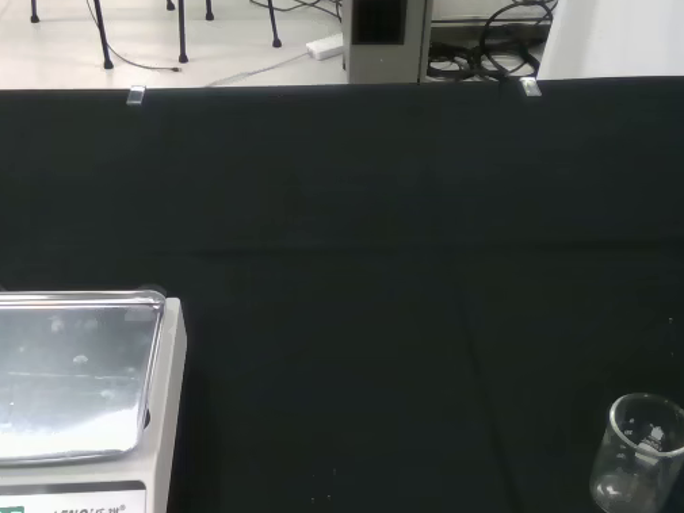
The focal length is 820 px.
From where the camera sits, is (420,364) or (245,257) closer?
(420,364)

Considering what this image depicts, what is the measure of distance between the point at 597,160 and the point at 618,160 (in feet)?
0.075

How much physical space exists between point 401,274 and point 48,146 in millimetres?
446

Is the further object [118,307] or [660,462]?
[118,307]

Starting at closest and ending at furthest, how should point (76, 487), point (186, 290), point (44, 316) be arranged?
point (76, 487)
point (44, 316)
point (186, 290)

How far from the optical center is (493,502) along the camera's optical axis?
583 mm

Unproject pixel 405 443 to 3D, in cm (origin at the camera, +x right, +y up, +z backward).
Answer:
(4.8, -14.1, -62.1)

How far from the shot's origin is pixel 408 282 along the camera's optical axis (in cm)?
77.0

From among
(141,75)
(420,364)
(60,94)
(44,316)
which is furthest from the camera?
(141,75)

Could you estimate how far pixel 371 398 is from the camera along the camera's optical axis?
0.655 metres

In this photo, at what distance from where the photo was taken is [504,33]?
2794 mm

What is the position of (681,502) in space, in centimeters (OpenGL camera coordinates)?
(23.8, -17.4, -59.0)

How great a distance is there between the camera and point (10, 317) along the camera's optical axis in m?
0.624

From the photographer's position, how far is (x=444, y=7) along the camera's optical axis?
2.797 m

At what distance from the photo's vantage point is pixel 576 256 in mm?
809

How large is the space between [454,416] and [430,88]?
0.553 m

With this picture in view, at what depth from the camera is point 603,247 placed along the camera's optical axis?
822mm

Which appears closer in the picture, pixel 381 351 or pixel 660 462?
pixel 660 462

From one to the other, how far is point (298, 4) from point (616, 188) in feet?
8.677

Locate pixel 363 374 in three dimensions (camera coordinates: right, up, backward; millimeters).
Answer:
(18, -97, -676)

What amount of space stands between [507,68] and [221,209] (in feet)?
6.617

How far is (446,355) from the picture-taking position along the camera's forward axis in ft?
2.283
